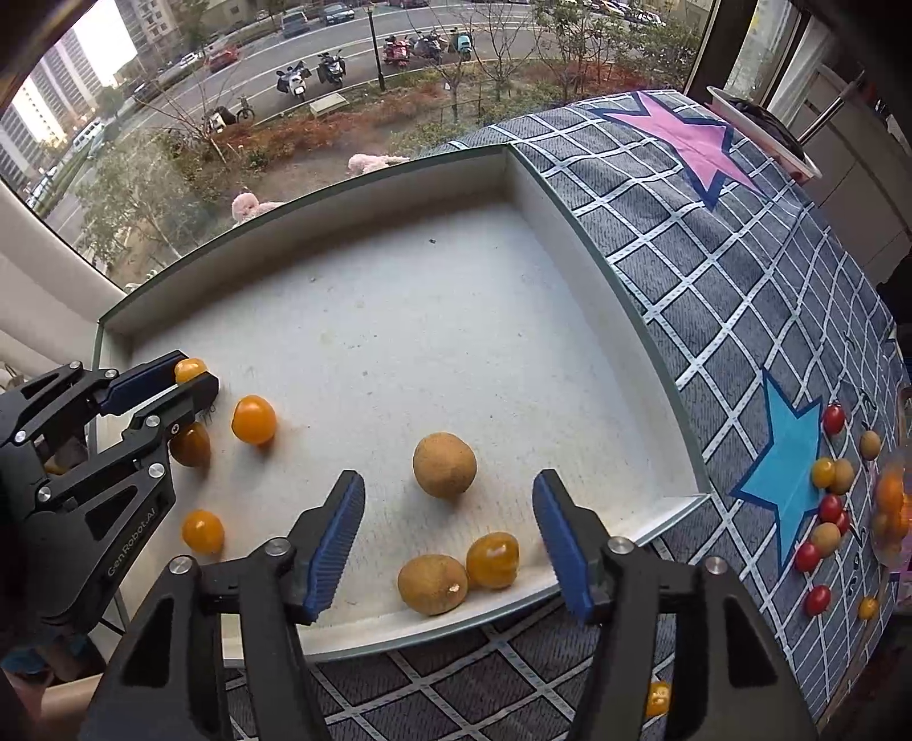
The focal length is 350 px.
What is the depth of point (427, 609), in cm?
11.2
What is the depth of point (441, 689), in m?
0.119
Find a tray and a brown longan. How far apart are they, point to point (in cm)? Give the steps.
Tray: at (622, 297), depth ~ 13.8 cm
Brown longan: at (445, 465), depth ~ 12.6 cm
Difference across the image ~ 10.4 cm
Depth difference = 13.8 - 12.6 = 1.2 cm
Straight-line distance = sqrt(difference across the image**2 + depth difference**2) = sqrt(10.4**2 + 1.2**2) = 10.5 cm
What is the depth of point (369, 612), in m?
0.129
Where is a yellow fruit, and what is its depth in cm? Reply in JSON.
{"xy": [492, 560], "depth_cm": 12.0}
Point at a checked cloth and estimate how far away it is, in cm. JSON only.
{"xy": [713, 274], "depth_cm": 18.0}
